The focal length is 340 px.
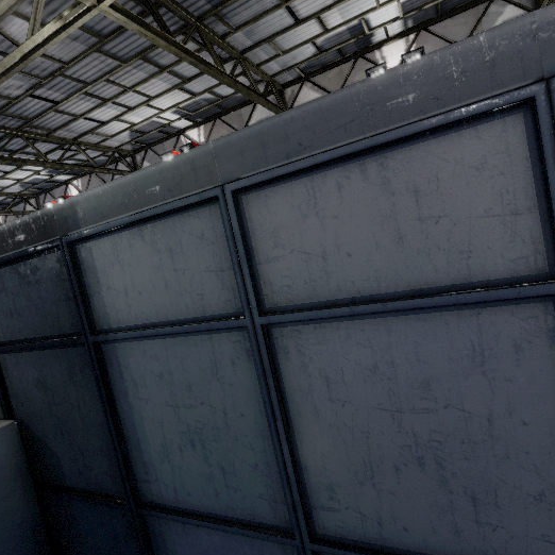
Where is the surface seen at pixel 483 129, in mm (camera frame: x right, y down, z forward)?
(1140, -823, 1831)

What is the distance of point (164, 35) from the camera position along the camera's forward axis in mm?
6586

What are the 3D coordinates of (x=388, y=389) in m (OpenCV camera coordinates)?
(0.76, 0.76, 2.34)

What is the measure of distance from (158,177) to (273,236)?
1117mm

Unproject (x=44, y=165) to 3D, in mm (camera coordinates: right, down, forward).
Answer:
(-8042, -3886, 11750)

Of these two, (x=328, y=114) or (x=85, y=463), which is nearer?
(x=328, y=114)

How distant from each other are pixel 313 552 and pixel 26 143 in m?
15.2

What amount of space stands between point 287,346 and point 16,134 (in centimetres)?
1322

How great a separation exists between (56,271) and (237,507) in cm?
295

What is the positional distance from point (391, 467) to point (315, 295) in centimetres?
132

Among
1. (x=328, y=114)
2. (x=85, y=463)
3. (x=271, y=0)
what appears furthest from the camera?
(x=271, y=0)

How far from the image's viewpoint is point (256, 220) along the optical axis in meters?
2.53

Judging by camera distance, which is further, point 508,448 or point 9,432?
point 9,432

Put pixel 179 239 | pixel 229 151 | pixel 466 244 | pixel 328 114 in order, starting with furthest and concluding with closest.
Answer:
1. pixel 179 239
2. pixel 229 151
3. pixel 328 114
4. pixel 466 244

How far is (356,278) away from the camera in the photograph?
229cm

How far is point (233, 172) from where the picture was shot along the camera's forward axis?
248 centimetres

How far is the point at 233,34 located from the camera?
8445mm

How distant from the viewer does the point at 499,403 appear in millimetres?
2062

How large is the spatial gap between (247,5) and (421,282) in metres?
8.52

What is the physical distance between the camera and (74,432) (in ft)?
13.2

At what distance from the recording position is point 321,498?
2.74m

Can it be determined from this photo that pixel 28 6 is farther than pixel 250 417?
Yes

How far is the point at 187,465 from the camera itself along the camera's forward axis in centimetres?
333
